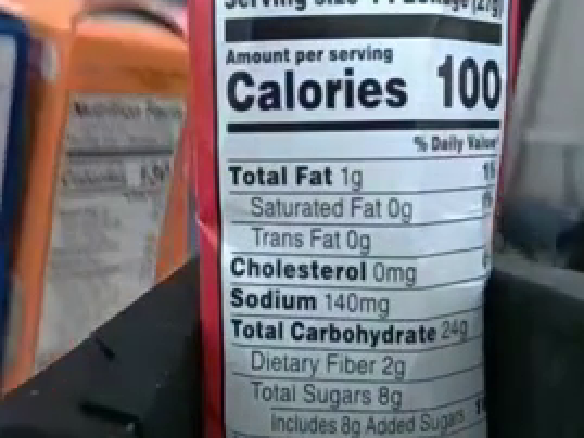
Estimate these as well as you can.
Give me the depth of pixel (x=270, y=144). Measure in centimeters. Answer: Close to 7.5 centimeters.
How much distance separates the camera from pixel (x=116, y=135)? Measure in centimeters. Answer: Maybe 18.9 centimeters.
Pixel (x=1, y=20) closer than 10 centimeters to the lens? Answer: nope
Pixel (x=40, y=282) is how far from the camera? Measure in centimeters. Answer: Somewhere near 18.8 centimeters.
